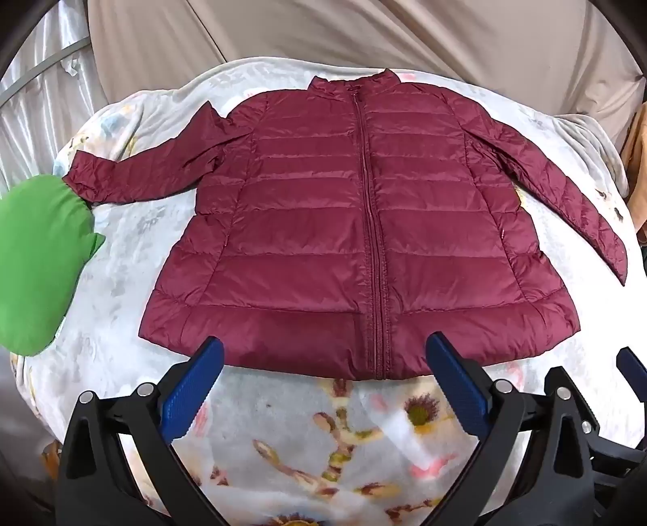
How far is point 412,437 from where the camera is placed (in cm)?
17.9

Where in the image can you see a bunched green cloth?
(36,263)

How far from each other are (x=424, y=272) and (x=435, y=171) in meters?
0.168

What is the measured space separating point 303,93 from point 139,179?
0.384 meters

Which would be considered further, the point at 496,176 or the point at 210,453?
the point at 496,176

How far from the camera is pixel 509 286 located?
23.3 centimetres

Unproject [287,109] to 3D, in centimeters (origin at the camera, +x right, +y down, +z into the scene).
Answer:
(-6.9, -30.4, 41.1)

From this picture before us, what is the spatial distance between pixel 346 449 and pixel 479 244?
26.8cm

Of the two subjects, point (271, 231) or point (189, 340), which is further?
point (271, 231)

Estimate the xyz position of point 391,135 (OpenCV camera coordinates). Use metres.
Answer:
(0.112, -0.213, 0.357)

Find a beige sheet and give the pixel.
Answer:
(364, 36)

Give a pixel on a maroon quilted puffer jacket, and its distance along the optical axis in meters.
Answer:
(356, 226), 0.272 meters

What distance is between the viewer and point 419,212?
0.278 m

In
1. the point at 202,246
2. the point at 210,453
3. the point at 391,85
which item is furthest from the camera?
the point at 391,85

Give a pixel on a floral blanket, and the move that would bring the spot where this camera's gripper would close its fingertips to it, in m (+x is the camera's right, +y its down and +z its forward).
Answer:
(307, 436), offset (-0.015, 0.123, 0.059)

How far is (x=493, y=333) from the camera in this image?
209 mm

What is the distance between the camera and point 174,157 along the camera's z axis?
1.266 ft

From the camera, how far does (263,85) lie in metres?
0.461

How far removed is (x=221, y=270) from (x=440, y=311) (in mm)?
232

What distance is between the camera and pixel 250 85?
0.460 meters

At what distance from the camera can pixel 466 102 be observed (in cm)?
38.2
